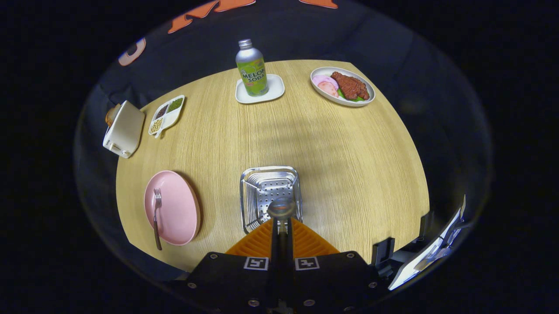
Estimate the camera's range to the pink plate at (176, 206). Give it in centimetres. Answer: roughly 25.8 cm
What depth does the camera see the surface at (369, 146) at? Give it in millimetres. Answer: roughly 298 mm
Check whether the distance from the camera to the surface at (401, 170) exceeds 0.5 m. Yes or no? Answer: no
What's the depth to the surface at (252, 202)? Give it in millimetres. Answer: roughly 264 mm
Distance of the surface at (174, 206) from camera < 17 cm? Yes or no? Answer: no
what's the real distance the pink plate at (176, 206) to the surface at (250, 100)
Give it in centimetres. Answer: roughly 36.8 cm
